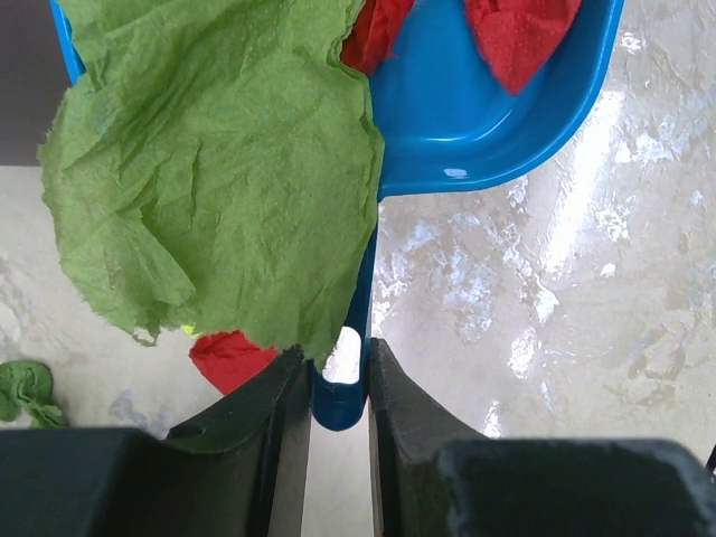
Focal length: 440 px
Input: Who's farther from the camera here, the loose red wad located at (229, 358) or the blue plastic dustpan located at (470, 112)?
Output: The loose red wad
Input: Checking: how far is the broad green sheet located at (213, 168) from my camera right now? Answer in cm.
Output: 8.6 centimetres
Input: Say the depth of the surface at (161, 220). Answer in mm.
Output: 85 millimetres
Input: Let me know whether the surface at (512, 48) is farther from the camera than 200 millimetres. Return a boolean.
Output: False
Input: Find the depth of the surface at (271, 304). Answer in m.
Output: 0.090 metres
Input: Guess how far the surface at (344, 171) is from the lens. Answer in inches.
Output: 3.5 inches
